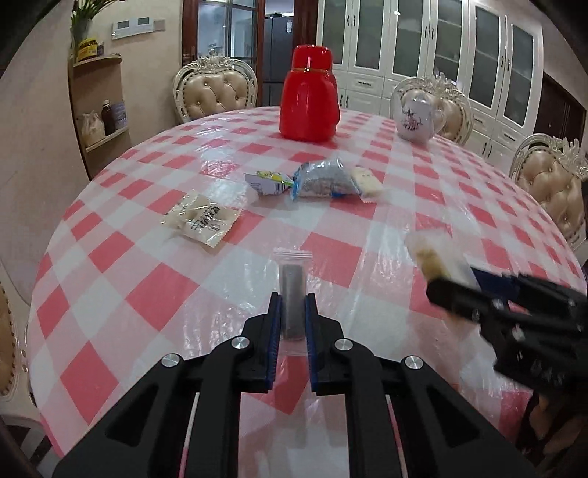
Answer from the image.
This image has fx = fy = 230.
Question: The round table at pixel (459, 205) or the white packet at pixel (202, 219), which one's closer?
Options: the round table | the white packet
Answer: the white packet

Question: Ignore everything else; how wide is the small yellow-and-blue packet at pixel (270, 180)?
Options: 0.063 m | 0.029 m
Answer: 0.029 m

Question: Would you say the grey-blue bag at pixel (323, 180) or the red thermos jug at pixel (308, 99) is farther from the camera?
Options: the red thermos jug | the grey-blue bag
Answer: the red thermos jug

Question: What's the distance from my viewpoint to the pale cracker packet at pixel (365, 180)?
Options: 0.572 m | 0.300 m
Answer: 0.300 m

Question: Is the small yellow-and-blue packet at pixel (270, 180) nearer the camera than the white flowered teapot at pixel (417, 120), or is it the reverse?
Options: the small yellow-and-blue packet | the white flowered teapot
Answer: the small yellow-and-blue packet

